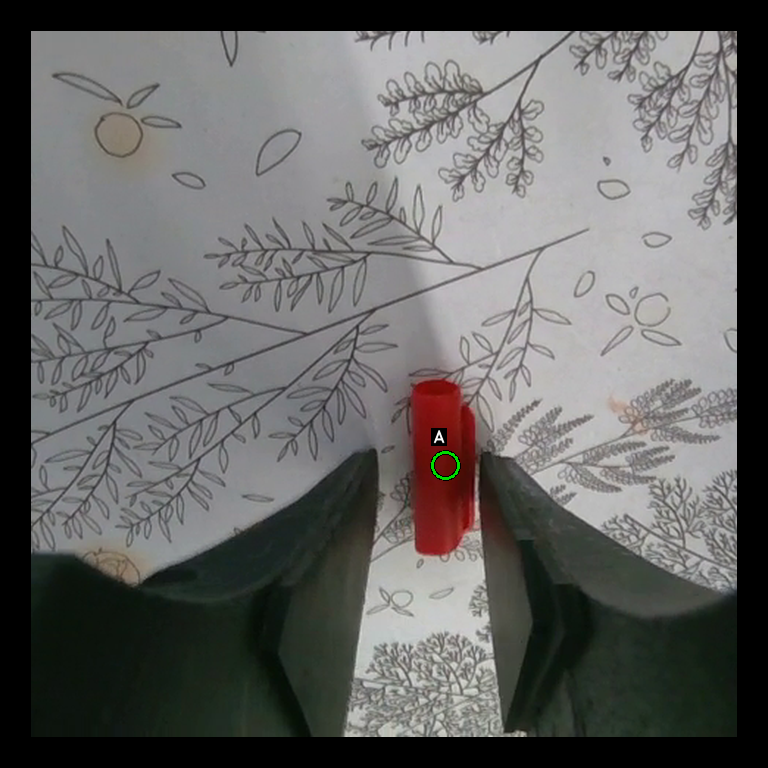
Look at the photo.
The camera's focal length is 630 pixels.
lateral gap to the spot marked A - Right by 0.5 cm
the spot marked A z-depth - 14.5 cm
